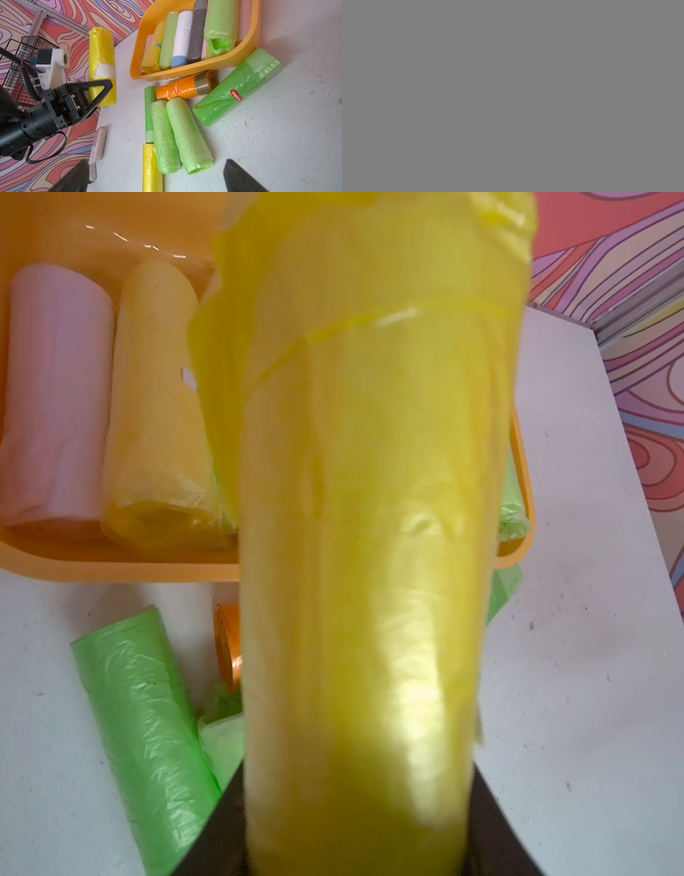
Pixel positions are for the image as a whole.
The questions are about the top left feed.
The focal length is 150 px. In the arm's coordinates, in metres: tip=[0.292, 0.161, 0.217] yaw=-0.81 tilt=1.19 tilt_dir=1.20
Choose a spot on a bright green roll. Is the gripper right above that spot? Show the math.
Bright green roll: pixel (222, 7)
Spot straight below the gripper: (259, 174)
Error right in the picture ≈ 0.044 m (as if seen from straight overhead; perspective puts the point's pixel left of the landing spot)
Error up in the picture ≈ 0.223 m
Picture right, in the arm's axes = (cos(yaw), sin(yaw)) = (cos(-0.81), sin(-0.81)) = (0.689, -0.724)
Picture up, in the arm's axes = (-sin(yaw), cos(yaw)) = (0.724, 0.689)
Move = error right · picture right + error up · picture up = 0.044 · (0.689, -0.724) + 0.223 · (0.724, 0.689) = (0.192, 0.122) m
Target = tip + move = (0.292, 0.161) + (0.192, 0.122) = (0.484, 0.283) m
Length of the move = √(0.192² + 0.122²) = 0.227 m
Lined up (within 0.02 m)? 0.227 ≥ 0.02, so no
